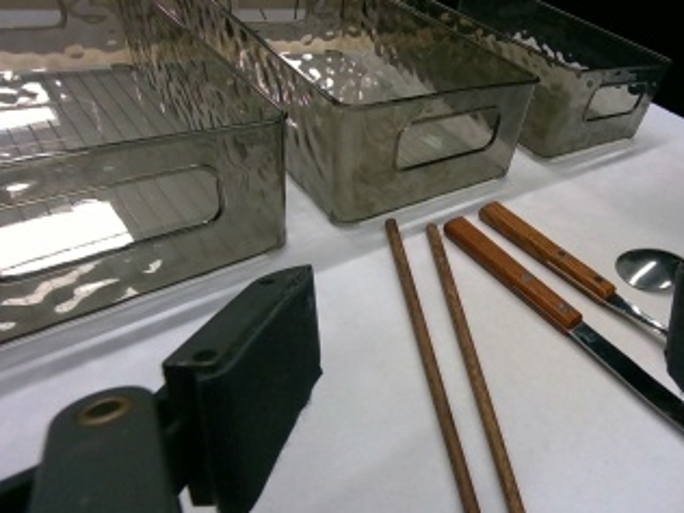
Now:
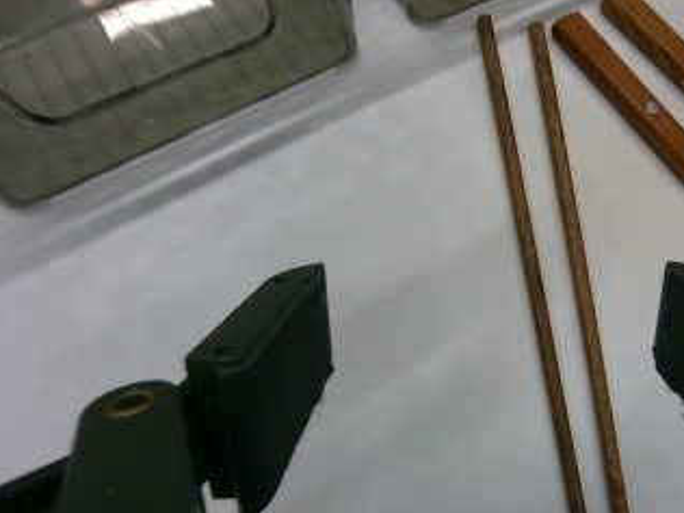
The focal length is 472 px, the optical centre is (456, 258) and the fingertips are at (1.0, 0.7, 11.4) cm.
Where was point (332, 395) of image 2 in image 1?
out of view
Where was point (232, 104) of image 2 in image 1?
[167, 280]
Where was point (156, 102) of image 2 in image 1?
[92, 275]
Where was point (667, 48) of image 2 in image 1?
[532, 239]
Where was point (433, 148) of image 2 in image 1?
[350, 313]
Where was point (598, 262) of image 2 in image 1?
[500, 397]
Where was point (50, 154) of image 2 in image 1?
out of view
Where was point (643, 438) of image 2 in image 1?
out of view
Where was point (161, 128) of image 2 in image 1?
[93, 298]
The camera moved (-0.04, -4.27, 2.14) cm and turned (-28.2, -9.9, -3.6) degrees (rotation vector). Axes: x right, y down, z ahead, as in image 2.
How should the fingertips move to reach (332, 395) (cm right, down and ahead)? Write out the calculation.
Same point in image 1: out of view, so can't triangulate
Estimated depth ≈ 16.1 cm
Right of the camera = (x - centre x) · depth / focal length = (332 - 456) · 16.1 / 472 = -4.2 cm
Down from the camera = (y - centre y) · depth / focal length = (395 - 258) · 16.1 / 472 = 4.7 cm
From the fingertips = (right, down, depth) - fingertips = (-4.2, 4.7, 16.1) - (1.0, 0.7, 11.4) = (-5.2, 4.0, 4.7) cm
Between the fingers? no
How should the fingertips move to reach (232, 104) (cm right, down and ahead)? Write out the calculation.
Same point in image 1: (167, 280)
Lens distortion: small
Without the rotation = (167, 280) rotated by (28.2, 9.9, 3.6) degrees = (252, 24)
Disparity in y = 24 - 104 = -80 px
Pixels from centre = 24 - 258 = -234 px
Depth = (focal length · move down - pixels from centre · move ahead) / disparity = (472 · (-4.27) - (-234) · 2.14) / (-80) = (-2015.44 - (-500.76)) / (-80) = -1514.68 / (-80) = 18.9 cm
Right of the camera = (x - centre x) · depth / focal length = (232 - 456) · 18.9 / 472 = -9.0 cm
Down from the camera = (y - centre y) · depth / focal length = (104 - 258) · 18.9 / 472 = -6.2 cm
From the fingertips = (right, down, depth) - fingertips = (-9.0, -6.2, 18.9) - (1.0, 0.7, 11.4) = (-10.0, -6.9, 7.5) cm
Between the fingers? no
